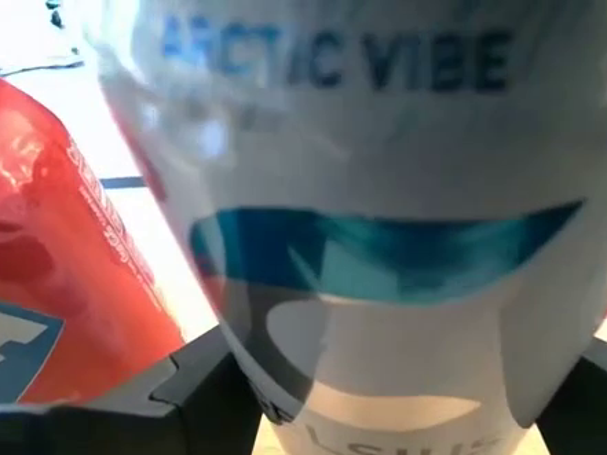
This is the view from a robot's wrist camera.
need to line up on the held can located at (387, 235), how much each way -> Left by 8 millimetres, up by 42 millimetres.
